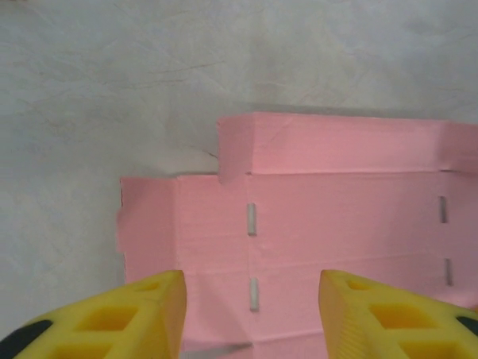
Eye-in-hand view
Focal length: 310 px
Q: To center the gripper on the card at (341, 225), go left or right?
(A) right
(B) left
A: A
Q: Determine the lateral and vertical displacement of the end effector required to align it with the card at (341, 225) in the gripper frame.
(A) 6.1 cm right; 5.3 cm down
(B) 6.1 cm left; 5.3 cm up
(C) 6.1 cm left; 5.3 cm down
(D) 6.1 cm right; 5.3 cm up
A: A
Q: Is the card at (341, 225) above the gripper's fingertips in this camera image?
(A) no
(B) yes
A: B
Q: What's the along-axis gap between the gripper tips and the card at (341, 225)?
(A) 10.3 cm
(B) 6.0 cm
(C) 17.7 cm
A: A
